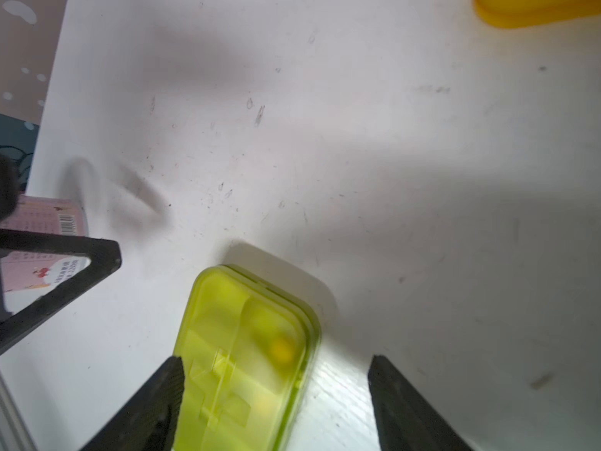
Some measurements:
* **closer to viewer the spot at pixel (178, 307) vs the spot at pixel (268, 366):** the spot at pixel (268, 366)
* **closer to viewer the spot at pixel (25, 45) vs the spot at pixel (395, 187):** the spot at pixel (395, 187)
* **camera-to-spot at pixel (315, 249) distance:** 0.128 metres
* **the spot at pixel (568, 408) depth (from camera):** 0.094 metres
* **the spot at pixel (496, 410) observed depth:** 0.101 metres
* **the spot at pixel (315, 249)–the spot at pixel (395, 187) distance:** 0.044 metres
